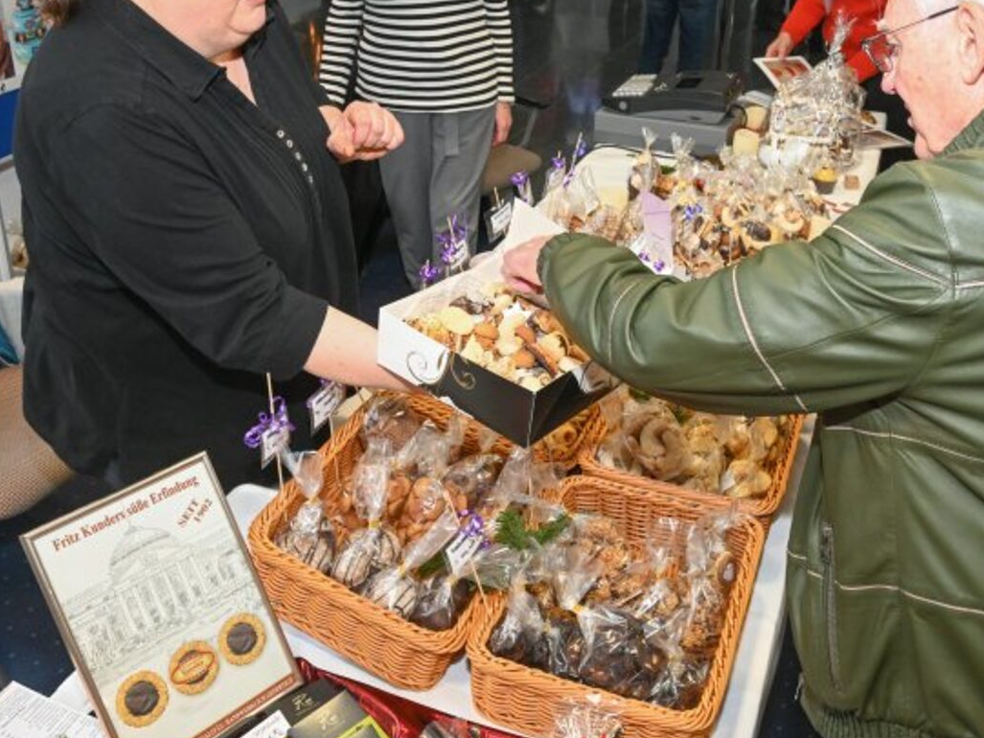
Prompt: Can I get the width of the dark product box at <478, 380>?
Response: 0.25 m

